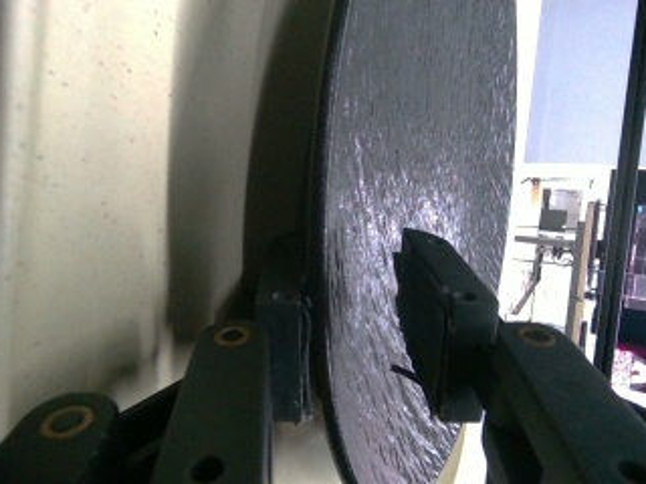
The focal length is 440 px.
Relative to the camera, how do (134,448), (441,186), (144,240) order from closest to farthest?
(134,448)
(144,240)
(441,186)

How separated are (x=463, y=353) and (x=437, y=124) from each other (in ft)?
0.447

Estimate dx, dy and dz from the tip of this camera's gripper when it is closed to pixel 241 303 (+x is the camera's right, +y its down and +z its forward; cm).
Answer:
(-2.5, 0.6, -2.0)

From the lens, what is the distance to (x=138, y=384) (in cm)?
8.6

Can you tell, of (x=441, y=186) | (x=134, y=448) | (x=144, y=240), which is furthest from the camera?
(x=441, y=186)

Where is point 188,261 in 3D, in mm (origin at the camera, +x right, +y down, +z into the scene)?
(-28, 4, 92)

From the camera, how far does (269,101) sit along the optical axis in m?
0.108

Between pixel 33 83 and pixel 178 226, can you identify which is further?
pixel 178 226

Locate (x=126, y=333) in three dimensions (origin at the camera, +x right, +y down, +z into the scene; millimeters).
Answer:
(-37, 17, 81)

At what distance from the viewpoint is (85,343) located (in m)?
0.074

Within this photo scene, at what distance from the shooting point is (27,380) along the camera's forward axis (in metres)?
0.067

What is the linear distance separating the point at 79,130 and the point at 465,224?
0.192 metres

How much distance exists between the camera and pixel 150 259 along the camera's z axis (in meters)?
0.083

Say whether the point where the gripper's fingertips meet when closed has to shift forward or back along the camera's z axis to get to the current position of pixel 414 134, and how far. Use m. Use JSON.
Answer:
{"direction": "forward", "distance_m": 0.058}

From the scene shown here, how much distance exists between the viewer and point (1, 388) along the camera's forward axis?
6.2 centimetres

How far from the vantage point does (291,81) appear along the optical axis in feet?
0.373

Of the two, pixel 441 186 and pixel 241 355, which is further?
pixel 441 186

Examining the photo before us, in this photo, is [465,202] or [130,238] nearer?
[130,238]

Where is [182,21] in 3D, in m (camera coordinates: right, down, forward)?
(-0.026, -0.041, 0.081)

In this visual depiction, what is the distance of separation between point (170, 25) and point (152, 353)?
0.207 feet

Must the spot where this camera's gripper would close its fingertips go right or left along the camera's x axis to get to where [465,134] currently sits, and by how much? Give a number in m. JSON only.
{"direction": "right", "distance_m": 0.062}

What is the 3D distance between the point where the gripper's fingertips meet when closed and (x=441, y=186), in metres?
0.101

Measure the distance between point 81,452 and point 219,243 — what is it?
5.7cm

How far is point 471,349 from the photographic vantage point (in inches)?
2.89

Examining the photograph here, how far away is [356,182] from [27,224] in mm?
83

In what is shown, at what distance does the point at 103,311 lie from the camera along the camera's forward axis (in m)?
0.076
